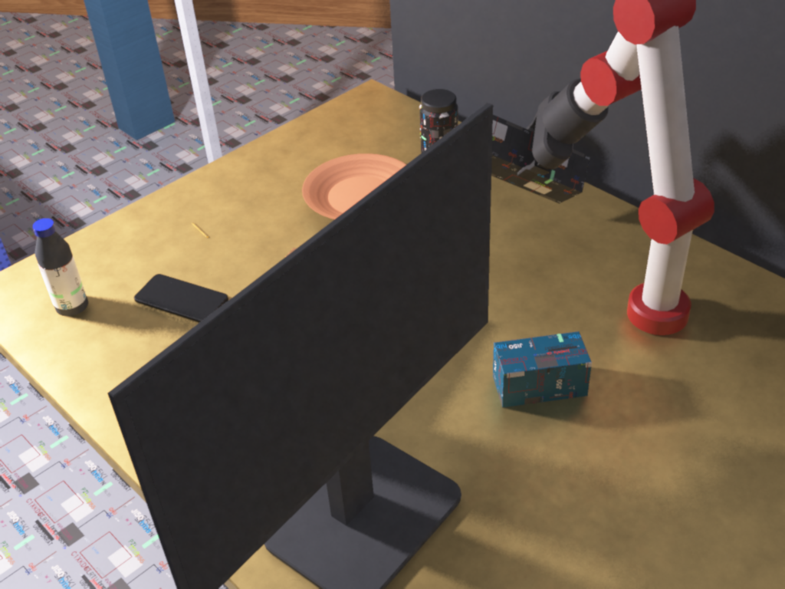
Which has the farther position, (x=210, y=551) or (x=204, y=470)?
(x=210, y=551)

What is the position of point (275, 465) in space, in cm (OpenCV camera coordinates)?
(-12.1, 17.7, 101.3)

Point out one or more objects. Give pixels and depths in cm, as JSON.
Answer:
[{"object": "box", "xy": [541, 369], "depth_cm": 132.8}, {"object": "monitor", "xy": [320, 386], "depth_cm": 102.2}]

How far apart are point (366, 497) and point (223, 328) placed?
45.7cm

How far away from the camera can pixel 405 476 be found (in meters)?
1.275

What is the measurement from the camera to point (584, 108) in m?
1.421

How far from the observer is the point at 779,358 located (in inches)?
55.67

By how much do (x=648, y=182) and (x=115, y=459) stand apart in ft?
3.367

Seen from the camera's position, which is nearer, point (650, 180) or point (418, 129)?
point (650, 180)

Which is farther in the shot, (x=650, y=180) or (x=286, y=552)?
(x=650, y=180)

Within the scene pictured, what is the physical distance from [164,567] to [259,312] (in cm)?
154.1

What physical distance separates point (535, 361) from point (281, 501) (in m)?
0.445

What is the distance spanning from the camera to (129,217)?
174.7cm

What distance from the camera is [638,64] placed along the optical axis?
1.312 meters

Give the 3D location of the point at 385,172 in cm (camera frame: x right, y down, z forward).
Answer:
(-1.3, -22.4, 179.7)

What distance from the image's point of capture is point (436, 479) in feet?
4.164

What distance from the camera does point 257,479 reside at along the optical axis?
3.269ft

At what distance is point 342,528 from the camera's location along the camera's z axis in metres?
1.220
